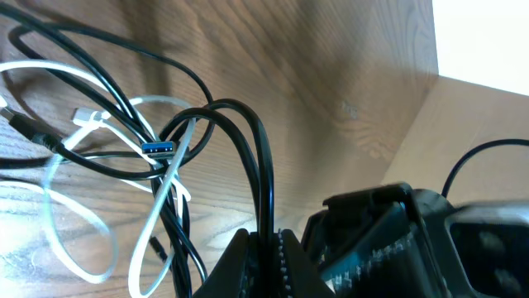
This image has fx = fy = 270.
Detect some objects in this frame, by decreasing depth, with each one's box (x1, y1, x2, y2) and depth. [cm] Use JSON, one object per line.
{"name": "black cable", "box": [149, 237, 168, 262], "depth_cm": 29.8}
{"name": "black cable", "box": [0, 151, 141, 170], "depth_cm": 17.4}
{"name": "black cable", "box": [0, 3, 142, 127], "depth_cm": 14.9}

